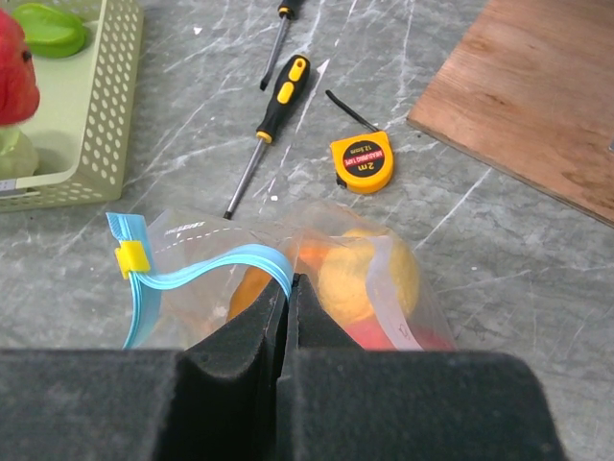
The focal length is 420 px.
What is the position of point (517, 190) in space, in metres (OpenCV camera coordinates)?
(0.195, -0.037, 0.384)

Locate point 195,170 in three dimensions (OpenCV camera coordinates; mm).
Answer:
(-122, -65, 453)

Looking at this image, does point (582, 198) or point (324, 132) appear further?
point (324, 132)

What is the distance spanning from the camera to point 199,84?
0.490 metres

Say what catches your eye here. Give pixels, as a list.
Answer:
- zip-top bag (200, 244)

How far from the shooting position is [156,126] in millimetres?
482

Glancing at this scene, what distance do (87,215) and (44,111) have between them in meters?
0.168

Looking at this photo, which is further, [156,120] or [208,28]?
[208,28]

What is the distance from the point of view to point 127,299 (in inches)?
16.55

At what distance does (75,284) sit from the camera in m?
0.437

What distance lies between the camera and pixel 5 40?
0.682ft

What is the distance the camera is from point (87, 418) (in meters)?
0.030

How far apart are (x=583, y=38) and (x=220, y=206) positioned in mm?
401

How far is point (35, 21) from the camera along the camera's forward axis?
0.506 meters

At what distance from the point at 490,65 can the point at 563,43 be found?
0.073 meters

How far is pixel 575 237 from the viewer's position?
36.2cm

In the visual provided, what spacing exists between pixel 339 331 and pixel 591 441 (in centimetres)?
33.6

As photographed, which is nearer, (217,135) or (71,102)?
(217,135)
